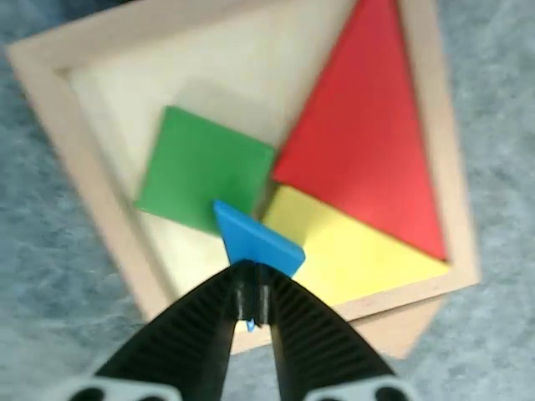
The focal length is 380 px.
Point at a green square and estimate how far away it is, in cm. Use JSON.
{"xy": [204, 171], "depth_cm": 11.8}
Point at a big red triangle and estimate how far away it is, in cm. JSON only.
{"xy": [369, 142], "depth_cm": 12.0}
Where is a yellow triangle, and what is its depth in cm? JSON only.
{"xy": [351, 258], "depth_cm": 13.2}
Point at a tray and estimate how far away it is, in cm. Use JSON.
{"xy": [168, 30], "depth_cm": 10.6}
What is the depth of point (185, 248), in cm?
13.4
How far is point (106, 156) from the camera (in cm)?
12.1
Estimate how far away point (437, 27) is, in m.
0.11
